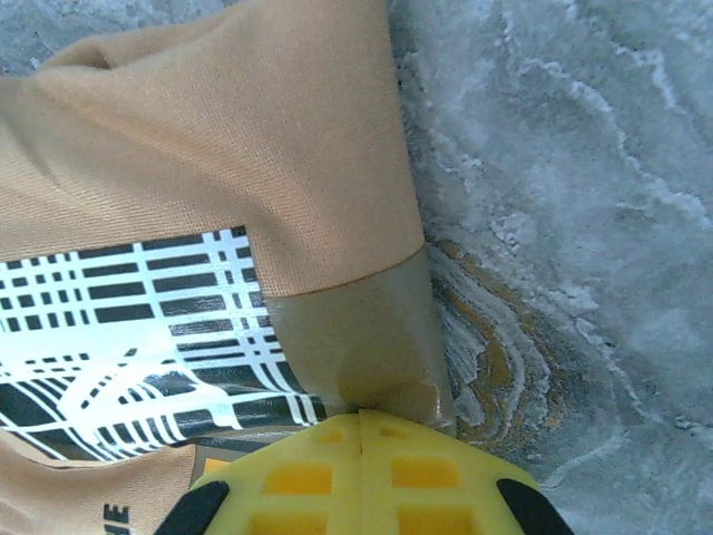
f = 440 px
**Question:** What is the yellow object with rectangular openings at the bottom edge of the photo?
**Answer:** It is the gripper, seen at the edge of its own camera's view.

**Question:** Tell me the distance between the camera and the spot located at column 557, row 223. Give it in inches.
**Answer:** 2.7

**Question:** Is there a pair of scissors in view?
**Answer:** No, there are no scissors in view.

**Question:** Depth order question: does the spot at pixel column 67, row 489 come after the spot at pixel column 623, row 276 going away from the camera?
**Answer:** Yep

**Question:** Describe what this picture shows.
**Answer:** A yellow gripper is at the edge of a tan piece of fabric with a black-and-white printed panel, lying on a grey, marble-patterned surface.

